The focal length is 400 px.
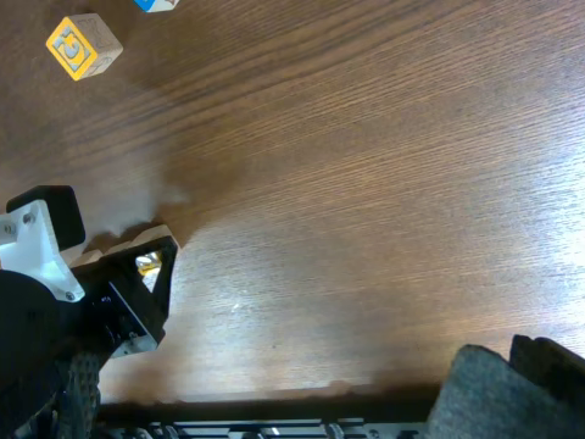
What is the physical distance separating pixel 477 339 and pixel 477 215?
122 millimetres

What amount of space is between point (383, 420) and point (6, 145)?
45.2 cm

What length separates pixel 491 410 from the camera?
81 millimetres

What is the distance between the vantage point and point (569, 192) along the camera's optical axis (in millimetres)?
260

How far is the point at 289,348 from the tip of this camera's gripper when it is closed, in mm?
323

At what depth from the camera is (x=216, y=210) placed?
33.8cm

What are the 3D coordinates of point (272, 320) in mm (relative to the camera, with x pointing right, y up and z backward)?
(-20, -99, -388)

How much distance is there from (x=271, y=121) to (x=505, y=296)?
0.737 feet

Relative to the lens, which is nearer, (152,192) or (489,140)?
(489,140)

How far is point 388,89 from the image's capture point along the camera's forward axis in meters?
0.26

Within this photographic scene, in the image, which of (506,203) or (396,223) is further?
(396,223)

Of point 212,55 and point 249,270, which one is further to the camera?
point 249,270

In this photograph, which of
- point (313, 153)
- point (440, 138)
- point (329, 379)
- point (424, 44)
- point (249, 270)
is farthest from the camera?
point (329, 379)

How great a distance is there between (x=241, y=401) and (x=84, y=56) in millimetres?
401

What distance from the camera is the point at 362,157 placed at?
28.2 cm

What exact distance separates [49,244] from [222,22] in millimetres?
182

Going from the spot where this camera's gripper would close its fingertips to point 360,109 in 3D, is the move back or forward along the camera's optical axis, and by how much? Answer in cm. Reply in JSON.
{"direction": "forward", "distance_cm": 17.0}

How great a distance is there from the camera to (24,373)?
69 millimetres

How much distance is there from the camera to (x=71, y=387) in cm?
7.8

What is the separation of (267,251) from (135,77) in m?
0.17

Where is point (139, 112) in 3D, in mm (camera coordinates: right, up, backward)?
(-121, 84, -308)

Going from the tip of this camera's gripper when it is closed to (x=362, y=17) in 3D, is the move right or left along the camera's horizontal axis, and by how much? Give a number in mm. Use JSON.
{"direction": "right", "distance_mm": 45}

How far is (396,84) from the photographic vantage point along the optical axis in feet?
0.83

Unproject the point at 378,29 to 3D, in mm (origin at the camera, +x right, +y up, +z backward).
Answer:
(52, 114, -239)

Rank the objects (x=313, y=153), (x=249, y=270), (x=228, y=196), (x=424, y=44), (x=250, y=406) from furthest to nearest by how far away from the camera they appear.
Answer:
1. (x=250, y=406)
2. (x=249, y=270)
3. (x=228, y=196)
4. (x=313, y=153)
5. (x=424, y=44)

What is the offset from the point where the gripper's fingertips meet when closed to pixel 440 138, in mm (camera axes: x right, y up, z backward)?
(100, 88, -168)

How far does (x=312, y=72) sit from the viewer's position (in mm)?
260
